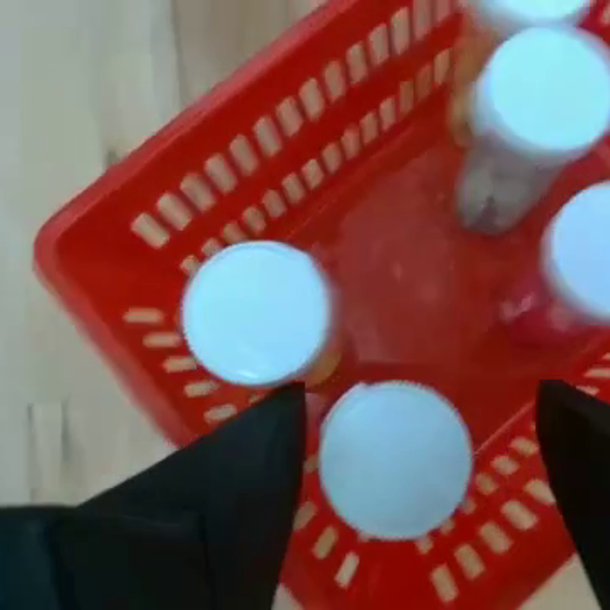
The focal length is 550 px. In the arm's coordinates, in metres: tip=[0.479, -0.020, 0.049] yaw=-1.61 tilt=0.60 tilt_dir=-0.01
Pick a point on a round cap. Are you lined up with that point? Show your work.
Round cap: at (397, 456)
Where the gripper would land if lowered vertically: (428, 407)
Gap right in the image ≈ -0.007 m
Gap up in the image ≈ -0.009 m
Image right, in the arm's axes = (cos(yaw), sin(yaw)) = (cos(-1.61), sin(-1.61)) = (-0.039, -0.999)
Image up, in the arm's axes = (-sin(yaw), cos(yaw)) = (0.999, -0.039)
Move = gap right × image right + gap up × image up = -0.007 × (-0.039, -0.999) + (-0.009) × (0.999, -0.039) = (-0.009, 0.007) m
New position = tip + move = (0.479, -0.020) + (-0.009, 0.007) = (0.470, -0.013) m
Length of the move = √((-0.009)² + 0.007²) = 0.011 m
Lined up (within 0.02 m)? 0.011 < 0.02, so yes
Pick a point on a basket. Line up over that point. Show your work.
Basket: at (307, 160)
Where the gripper would land if lowered vertically: (428, 407)
Gap right in the image ≈ -0.030 m
Gap up in the image ≈ 0.069 m
Image right, in the arm's axes = (cos(yaw), sin(yaw)) = (cos(-1.61), sin(-1.61)) = (-0.039, -0.999)
Image up, in the arm's axes = (-sin(yaw), cos(yaw)) = (0.999, -0.039)
Move = gap right × image right + gap up × image up = -0.030 × (-0.039, -0.999) + 0.069 × (0.999, -0.039) = (0.070, 0.027) m
New position = tip + move = (0.479, -0.020) + (0.070, 0.027) = (0.549, 0.007) m
Length of the move = √(0.070² + 0.027²) = 0.075 m
Lined up before moving (within 0.02 m)? 0.075 ≥ 0.02, so no
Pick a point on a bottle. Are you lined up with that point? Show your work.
Bottle: at (548, 104)
Where the gripper would land if lowered vertically: (428, 407)
Gap right in the image ≈ 0.023 m
Gap up in the image ≈ 0.057 m
Image right, in the arm's axes = (cos(yaw), sin(yaw)) = (cos(-1.61), sin(-1.61)) = (-0.039, -0.999)
Image up, in the arm's axes = (-sin(yaw), cos(yaw)) = (0.999, -0.039)
Move = gap right × image right + gap up × image up = 0.023 × (-0.039, -0.999) + 0.057 × (0.999, -0.039) = (0.056, -0.025) m
New position = tip + move = (0.479, -0.020) + (0.056, -0.025) = (0.535, -0.045) m
Length of the move = √(0.056² + (-0.025)²) = 0.061 m
Lined up (within 0.02 m)? 0.061 ≥ 0.02, so no
